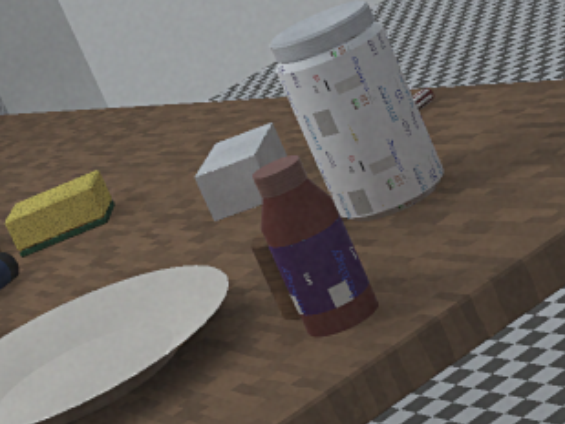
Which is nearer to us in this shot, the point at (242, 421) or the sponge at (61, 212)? The point at (242, 421).
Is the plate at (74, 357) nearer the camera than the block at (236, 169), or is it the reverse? The plate.
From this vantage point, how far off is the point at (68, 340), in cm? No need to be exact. 118 centimetres.
